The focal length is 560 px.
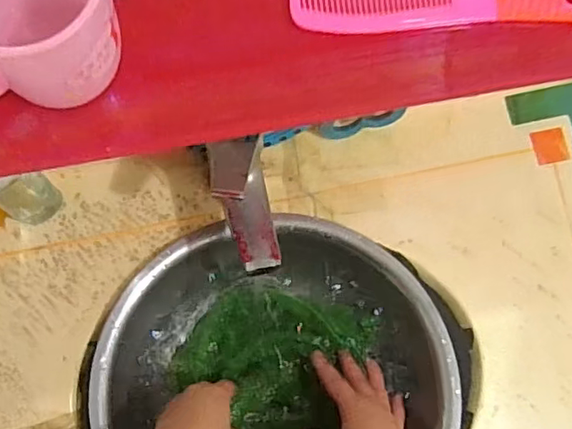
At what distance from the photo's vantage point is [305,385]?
0.577m

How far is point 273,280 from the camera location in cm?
61.6

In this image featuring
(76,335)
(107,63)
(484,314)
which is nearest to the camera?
(107,63)

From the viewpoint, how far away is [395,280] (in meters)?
0.592

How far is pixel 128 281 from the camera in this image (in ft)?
1.803

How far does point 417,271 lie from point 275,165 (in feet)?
0.600

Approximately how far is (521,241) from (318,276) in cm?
21.4

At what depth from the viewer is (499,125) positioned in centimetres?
64.3

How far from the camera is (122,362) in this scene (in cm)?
55.6

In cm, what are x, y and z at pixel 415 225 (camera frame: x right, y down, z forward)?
(13.4, 1.4, 60.2)

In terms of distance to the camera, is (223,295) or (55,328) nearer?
(55,328)

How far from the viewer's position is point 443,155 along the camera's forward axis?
0.626 metres

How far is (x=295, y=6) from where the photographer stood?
1.226 ft

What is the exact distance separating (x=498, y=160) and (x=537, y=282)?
136 millimetres

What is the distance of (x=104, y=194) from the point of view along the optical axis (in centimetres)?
57.2

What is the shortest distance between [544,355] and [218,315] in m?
0.342

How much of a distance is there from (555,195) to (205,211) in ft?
1.219

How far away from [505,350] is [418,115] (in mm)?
260

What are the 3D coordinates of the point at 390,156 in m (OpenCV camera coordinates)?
(0.108, -0.057, 0.612)

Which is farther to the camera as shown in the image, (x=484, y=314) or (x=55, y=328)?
(x=484, y=314)

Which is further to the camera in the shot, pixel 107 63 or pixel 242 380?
pixel 242 380

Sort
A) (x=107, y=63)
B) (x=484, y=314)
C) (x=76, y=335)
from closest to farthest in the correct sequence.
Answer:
(x=107, y=63), (x=76, y=335), (x=484, y=314)

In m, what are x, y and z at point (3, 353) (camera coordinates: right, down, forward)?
(-0.278, 0.136, 0.519)
